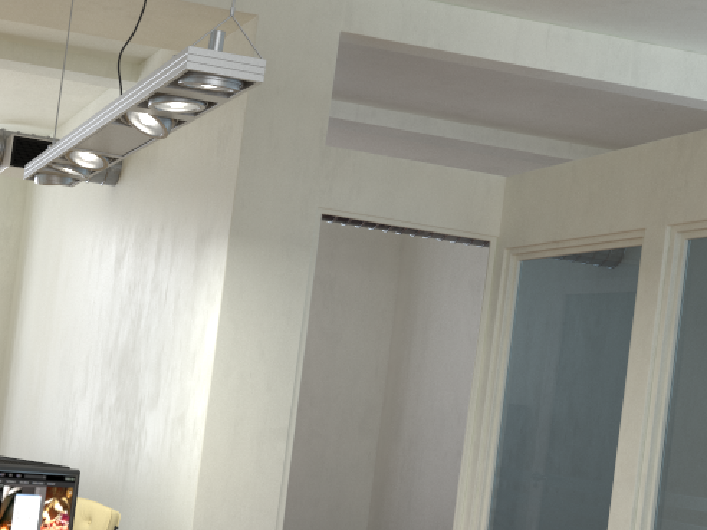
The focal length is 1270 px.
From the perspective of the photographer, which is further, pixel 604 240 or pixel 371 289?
pixel 371 289

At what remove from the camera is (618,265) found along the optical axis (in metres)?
7.79

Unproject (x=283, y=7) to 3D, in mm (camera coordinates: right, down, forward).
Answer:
(-438, -1592, 8227)

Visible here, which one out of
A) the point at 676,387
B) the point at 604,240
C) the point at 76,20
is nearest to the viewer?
the point at 676,387

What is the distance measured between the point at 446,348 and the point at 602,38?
632cm

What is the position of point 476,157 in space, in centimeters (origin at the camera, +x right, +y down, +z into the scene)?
(110, -101, 1313)

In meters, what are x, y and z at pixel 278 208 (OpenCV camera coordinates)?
(-0.46, -0.35, 8.13)

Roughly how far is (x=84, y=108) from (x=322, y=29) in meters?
4.54

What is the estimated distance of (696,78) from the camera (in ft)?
31.0

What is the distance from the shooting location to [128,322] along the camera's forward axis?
9.69 m

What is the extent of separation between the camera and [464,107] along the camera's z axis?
11270mm

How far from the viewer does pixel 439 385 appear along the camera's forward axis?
14998 millimetres

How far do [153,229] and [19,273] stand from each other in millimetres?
5034

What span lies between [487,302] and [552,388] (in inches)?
33.0

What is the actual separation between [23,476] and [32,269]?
7.78 meters

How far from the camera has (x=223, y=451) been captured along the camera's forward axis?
787cm

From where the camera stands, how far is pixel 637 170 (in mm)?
7663

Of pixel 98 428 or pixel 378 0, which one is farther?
pixel 98 428

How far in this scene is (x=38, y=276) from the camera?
13037 millimetres

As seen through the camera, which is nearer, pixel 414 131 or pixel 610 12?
pixel 610 12

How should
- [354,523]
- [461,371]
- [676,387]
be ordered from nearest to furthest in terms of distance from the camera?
[676,387] → [461,371] → [354,523]

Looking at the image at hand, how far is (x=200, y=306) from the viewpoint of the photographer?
27.1 ft

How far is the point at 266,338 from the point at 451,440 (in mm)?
6854
